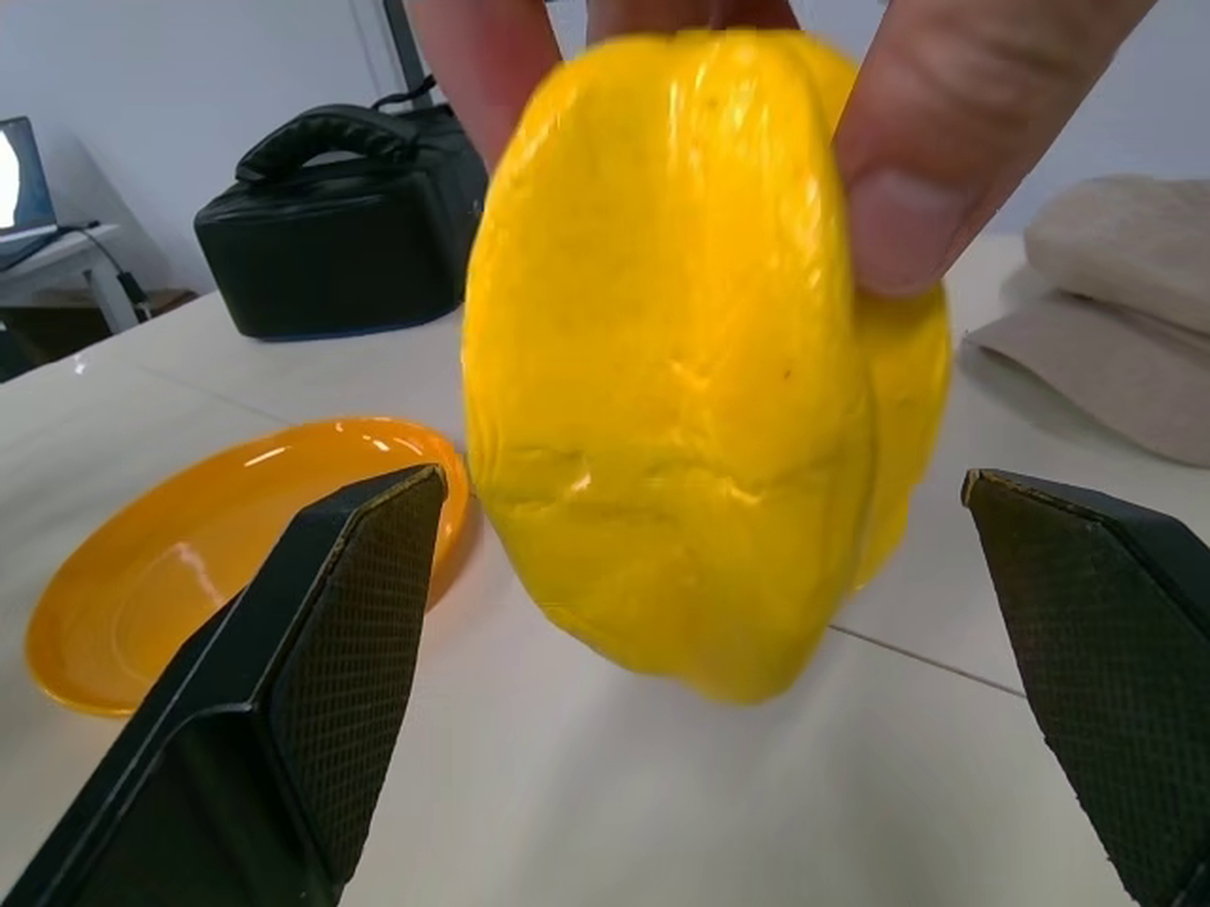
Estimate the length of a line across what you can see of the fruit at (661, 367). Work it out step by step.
Actual size ≈ 6.3 cm
Edges: (464, 367), (948, 367)
Size in the image = 948 - 464 = 484 px
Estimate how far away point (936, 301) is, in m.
0.093
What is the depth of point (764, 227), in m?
0.078
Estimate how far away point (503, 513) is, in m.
0.093
